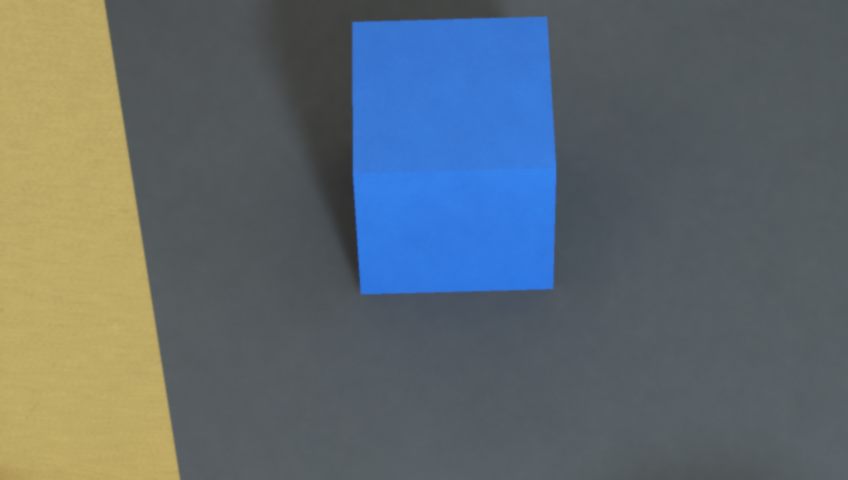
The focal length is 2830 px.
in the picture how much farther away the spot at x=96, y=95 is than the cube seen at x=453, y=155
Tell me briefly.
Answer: 50.8 inches behind.
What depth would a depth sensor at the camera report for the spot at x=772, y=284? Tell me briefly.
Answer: Maybe 25.4 inches.
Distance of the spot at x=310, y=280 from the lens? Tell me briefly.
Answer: 25.5 inches or so.
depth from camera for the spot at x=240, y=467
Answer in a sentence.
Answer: It's 24.3 inches away.
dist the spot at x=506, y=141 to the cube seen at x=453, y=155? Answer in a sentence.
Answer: The distance is about 0.5 inches.
